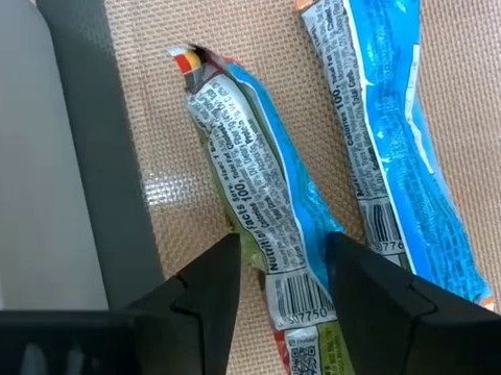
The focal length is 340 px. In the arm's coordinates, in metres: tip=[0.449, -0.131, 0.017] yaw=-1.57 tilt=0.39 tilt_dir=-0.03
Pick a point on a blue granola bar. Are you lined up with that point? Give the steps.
Blue granola bar: at (263, 198)
Going straight down, the gripper lands at: (286, 249)
Error right in the image ~ -0.008 m
Error up in the image ~ 0.016 m
Image right, in the arm's axes = (cos(yaw), sin(yaw)) = (cos(-1.57), sin(-1.57)) = (0.001, -1.000)
Image up, in the arm's axes = (-sin(yaw), cos(yaw)) = (1.000, 0.001)
Move = error right * image right + error up * image up = -0.008 * (0.001, -1.000) + 0.016 * (1.000, 0.001) = (0.016, 0.008) m
Goal = tip + move = (0.449, -0.131) + (0.016, 0.008) = (0.465, -0.123) m
Distance to move = sqrt(0.016**2 + 0.008**2) = 0.018 m
Lined up (within 0.02 m)? 0.018 < 0.02, so yes
